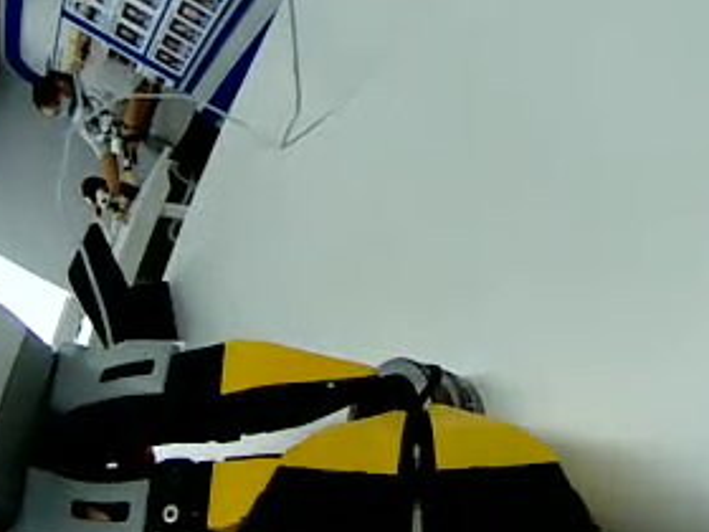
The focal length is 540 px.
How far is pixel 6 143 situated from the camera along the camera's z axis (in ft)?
12.755

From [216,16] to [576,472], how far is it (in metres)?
3.284

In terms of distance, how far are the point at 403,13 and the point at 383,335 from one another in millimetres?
228

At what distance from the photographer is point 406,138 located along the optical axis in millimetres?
245

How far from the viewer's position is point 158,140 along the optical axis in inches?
94.63

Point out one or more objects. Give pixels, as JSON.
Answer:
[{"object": "thin black rubber ring", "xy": [449, 388]}]

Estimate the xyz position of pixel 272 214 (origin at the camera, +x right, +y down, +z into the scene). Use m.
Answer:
(-0.059, -0.036, 0.381)

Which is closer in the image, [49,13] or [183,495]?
[183,495]

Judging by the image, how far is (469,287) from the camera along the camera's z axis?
167 millimetres

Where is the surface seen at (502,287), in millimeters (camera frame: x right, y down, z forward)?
(43, 7, 154)

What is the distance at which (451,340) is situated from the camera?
0.165m

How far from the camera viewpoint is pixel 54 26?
10.608ft

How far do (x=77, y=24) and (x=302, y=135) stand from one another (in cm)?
371.1

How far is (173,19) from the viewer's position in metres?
2.961

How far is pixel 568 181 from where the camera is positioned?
14.5 centimetres

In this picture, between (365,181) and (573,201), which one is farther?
(365,181)

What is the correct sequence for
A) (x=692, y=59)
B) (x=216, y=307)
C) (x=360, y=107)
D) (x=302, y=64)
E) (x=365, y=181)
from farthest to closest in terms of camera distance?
(x=302, y=64) → (x=216, y=307) → (x=360, y=107) → (x=365, y=181) → (x=692, y=59)

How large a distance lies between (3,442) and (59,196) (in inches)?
176.33
